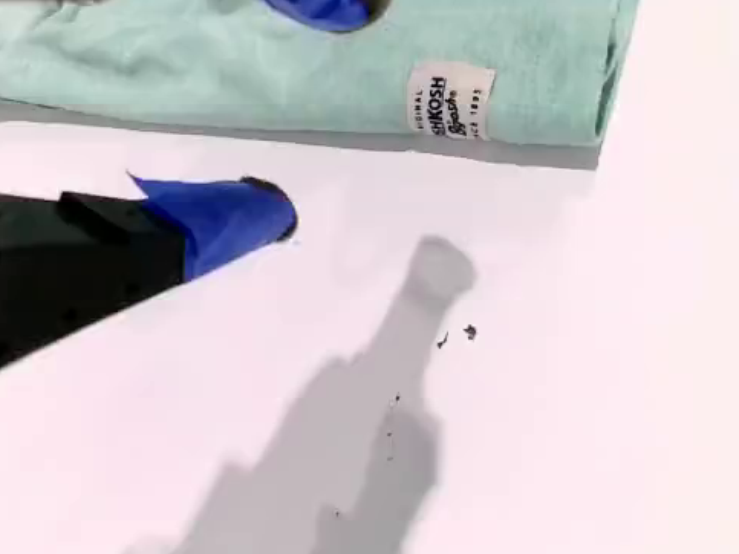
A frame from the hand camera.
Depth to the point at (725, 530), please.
4.1 in

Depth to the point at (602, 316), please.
4.8 in

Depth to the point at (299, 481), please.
5.6 in

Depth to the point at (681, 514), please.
4.2 in

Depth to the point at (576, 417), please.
4.7 in

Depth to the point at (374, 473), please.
5.3 in

